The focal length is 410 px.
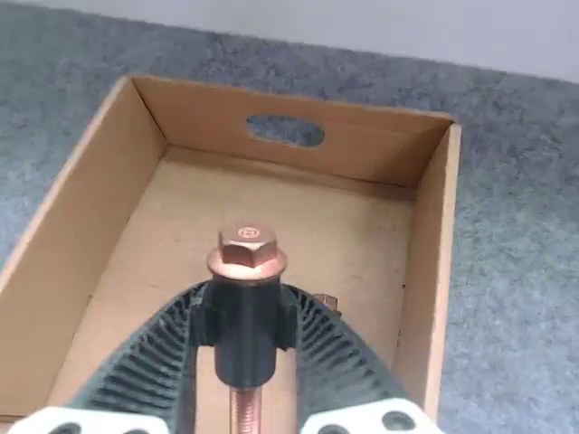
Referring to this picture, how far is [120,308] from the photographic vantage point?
0.242 m

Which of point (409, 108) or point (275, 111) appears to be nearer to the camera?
point (275, 111)

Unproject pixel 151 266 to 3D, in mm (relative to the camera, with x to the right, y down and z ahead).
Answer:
(-81, 35, 253)

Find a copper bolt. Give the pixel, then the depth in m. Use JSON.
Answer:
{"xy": [249, 253], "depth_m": 0.103}

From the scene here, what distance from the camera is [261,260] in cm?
10.6

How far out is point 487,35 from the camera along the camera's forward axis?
0.922 feet

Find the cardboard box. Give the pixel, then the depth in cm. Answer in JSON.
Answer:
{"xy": [298, 166], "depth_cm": 27.7}

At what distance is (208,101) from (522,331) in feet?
0.707

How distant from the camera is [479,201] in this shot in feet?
0.833

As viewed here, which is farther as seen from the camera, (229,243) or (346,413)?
(229,243)

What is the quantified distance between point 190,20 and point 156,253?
0.692ft

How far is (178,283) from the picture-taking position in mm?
246

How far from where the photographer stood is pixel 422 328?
173 millimetres

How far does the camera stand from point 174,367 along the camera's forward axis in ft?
0.290

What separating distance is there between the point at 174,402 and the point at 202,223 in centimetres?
18.9

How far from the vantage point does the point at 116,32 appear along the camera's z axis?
36.5 centimetres

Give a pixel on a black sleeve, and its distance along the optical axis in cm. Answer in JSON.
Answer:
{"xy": [246, 338], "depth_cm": 11.0}

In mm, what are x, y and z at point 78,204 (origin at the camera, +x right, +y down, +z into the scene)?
(-109, -3, 219)

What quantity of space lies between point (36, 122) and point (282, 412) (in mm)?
283

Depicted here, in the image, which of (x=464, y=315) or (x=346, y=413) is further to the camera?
(x=464, y=315)
